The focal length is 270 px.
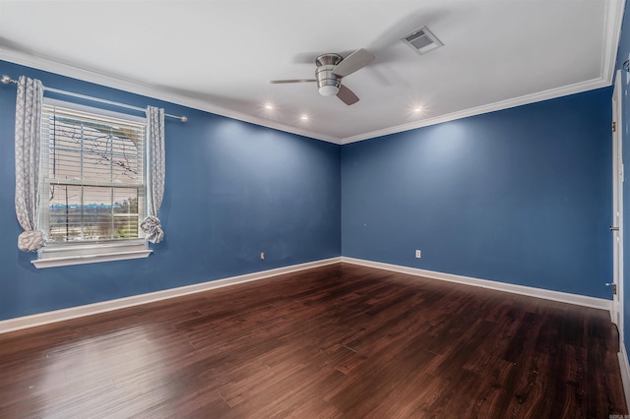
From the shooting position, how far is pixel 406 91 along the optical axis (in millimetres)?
3459

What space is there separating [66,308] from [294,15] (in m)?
3.60

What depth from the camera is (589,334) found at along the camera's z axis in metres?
2.45

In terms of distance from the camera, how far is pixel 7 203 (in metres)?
2.54

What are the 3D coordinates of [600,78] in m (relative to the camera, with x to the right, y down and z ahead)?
(3.26, -1.50, 3.06)

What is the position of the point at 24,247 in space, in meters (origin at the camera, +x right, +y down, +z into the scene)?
(-2.76, 0.36, 2.55)

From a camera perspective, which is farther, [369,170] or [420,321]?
[369,170]

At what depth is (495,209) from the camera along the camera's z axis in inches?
153

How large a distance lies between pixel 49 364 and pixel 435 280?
452 cm

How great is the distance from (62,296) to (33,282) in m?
0.27

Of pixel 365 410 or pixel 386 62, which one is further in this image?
pixel 386 62

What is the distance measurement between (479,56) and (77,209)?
4.49m

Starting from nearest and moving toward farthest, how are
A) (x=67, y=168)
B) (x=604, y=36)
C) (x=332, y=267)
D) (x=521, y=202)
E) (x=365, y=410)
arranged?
1. (x=365, y=410)
2. (x=604, y=36)
3. (x=67, y=168)
4. (x=521, y=202)
5. (x=332, y=267)

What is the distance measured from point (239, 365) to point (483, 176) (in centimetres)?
402

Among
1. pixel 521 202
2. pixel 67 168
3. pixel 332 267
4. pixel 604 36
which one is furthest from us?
pixel 332 267

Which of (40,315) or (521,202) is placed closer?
(40,315)

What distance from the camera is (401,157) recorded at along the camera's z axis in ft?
16.1

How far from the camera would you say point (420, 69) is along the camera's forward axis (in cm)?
290

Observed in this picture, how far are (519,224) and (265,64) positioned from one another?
12.6 ft

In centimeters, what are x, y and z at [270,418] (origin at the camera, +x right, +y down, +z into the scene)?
(-25, 115, 148)

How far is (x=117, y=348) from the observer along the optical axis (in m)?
2.22

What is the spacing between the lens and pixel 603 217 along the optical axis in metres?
3.12

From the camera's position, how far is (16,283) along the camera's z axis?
8.47 feet
